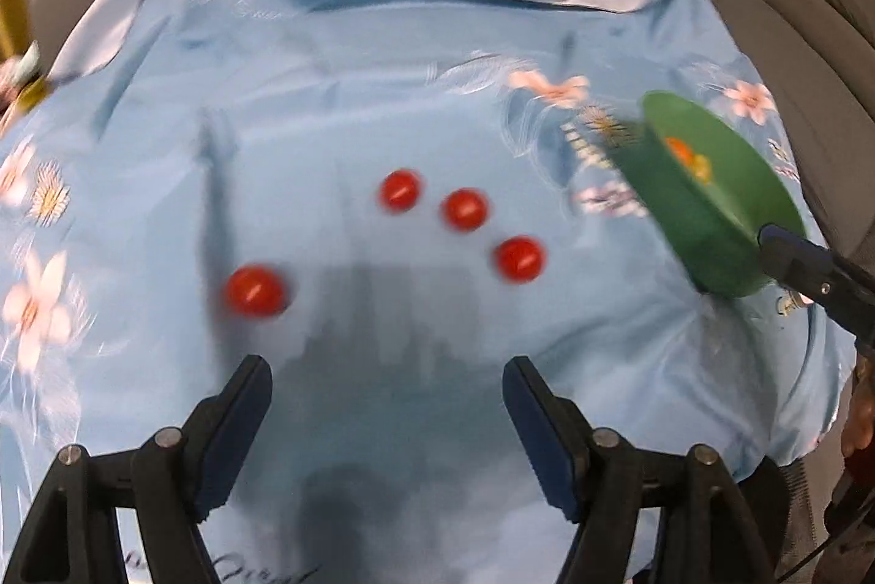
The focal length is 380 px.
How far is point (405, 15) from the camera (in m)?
0.439
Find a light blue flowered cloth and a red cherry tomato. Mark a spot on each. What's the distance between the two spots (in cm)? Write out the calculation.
Light blue flowered cloth: pixel (385, 523), depth ≈ 13.3 cm
Red cherry tomato: pixel (467, 207), depth ≈ 22.5 cm
Offset across the image ≈ 15.3 cm
Depth offset = 22.5 - 13.3 = 9.2 cm
Distance = sqrt(offset across the image^2 + depth offset^2) = sqrt(15.3^2 + 9.2^2) = 17.9 cm
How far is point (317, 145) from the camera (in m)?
0.273
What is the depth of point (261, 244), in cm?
22.1
